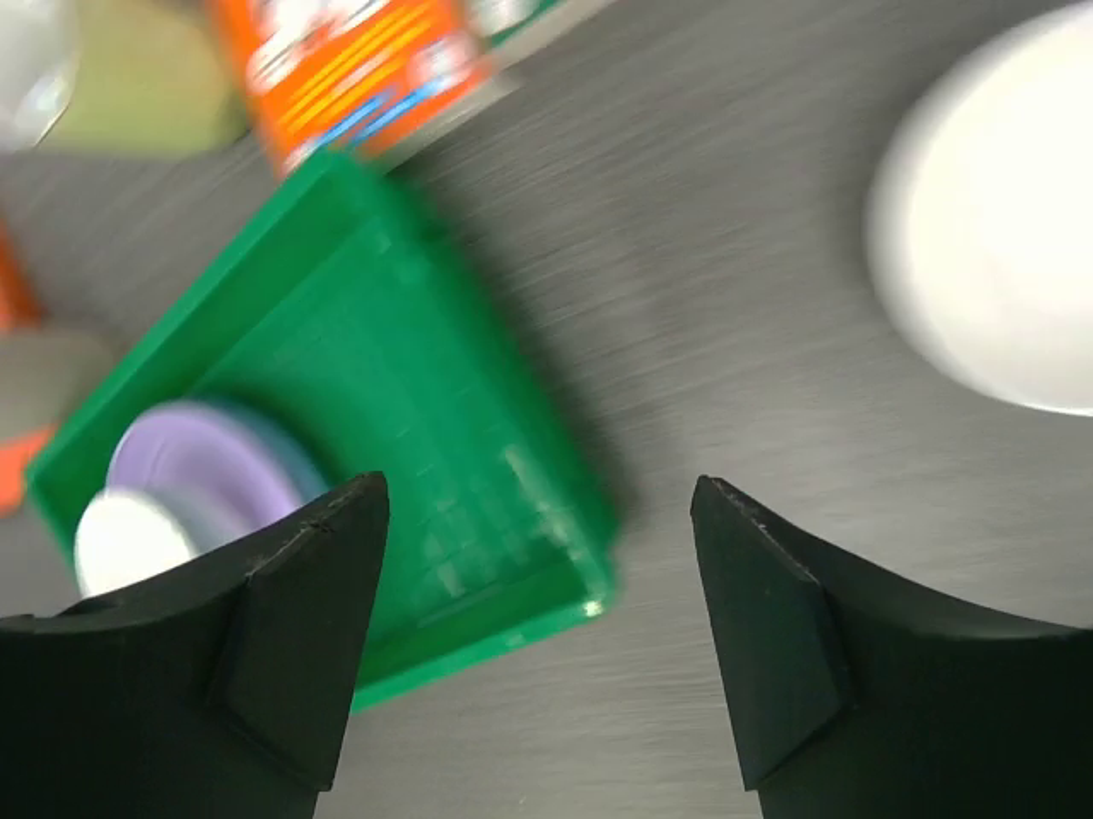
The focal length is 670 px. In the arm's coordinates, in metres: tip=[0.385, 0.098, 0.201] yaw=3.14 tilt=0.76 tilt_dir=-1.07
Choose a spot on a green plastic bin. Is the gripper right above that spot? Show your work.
Green plastic bin: pixel (344, 319)
Going straight down, the gripper lands at: (708, 369)
Gap right in the picture ≈ -0.209 m
Gap up in the picture ≈ 0.014 m
Picture right, in the arm's axes = (cos(yaw), sin(yaw)) = (cos(3.14), sin(3.14)) = (-1.000, 0.002)
Picture up, in the arm's axes = (-sin(yaw), cos(yaw)) = (-0.002, -1.000)
Move = gap right · picture right + gap up · picture up = -0.209 · (-1.000, 0.002) + 0.014 · (-0.002, -1.000) = (0.209, -0.014) m
Target = tip + move = (0.385, 0.098) + (0.209, -0.014) = (0.594, 0.084) m
Length of the move = √(0.209² + (-0.014)²) = 0.209 m
Lined up (within 0.02 m)? 0.209 ≥ 0.02, so no
